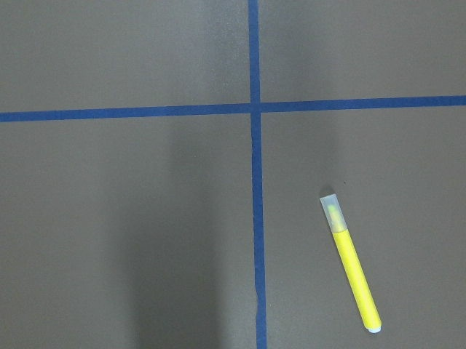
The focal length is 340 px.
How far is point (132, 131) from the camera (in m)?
0.346
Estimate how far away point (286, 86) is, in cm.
34.1
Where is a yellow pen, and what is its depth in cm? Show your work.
Pixel: (358, 283)
Opposite edges: (327, 195), (375, 332)
Size in pixels = √((375 - 327)² + (332 - 195)²) = 145 px
Actual size ≈ 13.8 cm
Depth = focal length · actual size / size in pixels = 340 · 13.8 / 145 = 32.4 cm
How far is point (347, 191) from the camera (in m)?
0.333
